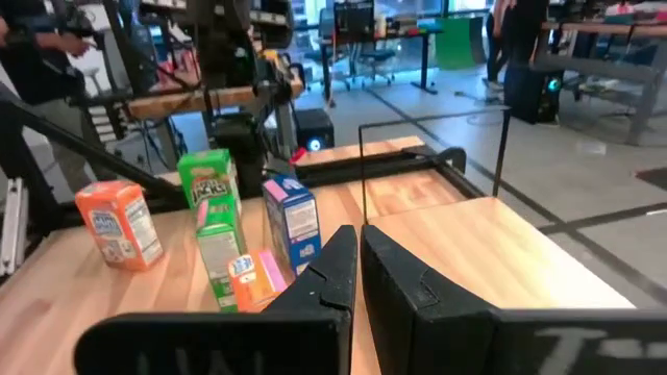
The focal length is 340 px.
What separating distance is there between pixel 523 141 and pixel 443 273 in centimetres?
281.5

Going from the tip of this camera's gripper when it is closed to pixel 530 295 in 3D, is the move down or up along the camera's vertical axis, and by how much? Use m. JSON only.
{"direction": "down", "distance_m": 0.089}

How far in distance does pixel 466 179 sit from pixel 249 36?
1.422ft

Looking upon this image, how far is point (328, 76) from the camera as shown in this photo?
4109 mm

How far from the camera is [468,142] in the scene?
2875 millimetres

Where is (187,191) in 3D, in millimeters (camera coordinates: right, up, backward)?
(-231, -9, -536)

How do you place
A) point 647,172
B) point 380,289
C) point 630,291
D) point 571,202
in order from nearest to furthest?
point 380,289 < point 630,291 < point 571,202 < point 647,172

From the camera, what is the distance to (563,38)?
10.264ft

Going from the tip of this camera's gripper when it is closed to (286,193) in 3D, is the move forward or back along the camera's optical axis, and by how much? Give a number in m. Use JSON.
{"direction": "forward", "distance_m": 0.285}

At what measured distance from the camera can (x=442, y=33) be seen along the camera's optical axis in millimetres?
4074

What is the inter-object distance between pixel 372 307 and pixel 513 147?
2959mm

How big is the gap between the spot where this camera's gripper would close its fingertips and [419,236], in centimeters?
33.9

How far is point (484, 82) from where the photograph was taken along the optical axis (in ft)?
13.307

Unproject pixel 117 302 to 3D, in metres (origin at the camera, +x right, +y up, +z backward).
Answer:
(-0.277, -0.150, -0.434)

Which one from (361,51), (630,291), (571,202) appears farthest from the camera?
(361,51)

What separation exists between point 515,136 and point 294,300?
10.589 feet

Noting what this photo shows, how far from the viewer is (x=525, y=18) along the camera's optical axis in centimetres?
307.6

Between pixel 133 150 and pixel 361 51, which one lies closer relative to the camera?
pixel 133 150

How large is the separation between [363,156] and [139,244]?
1.436ft

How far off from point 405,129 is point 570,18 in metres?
1.678

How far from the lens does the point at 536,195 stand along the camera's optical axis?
2.026 m

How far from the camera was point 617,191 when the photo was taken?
1975 mm

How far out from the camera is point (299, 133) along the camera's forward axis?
2.155m

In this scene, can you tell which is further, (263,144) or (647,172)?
(647,172)

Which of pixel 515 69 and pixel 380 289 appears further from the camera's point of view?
pixel 515 69

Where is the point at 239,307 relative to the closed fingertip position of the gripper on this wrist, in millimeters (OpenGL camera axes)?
(-80, -72, -142)

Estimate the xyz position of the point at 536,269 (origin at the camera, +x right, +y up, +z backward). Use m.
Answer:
(0.218, -0.090, -0.364)
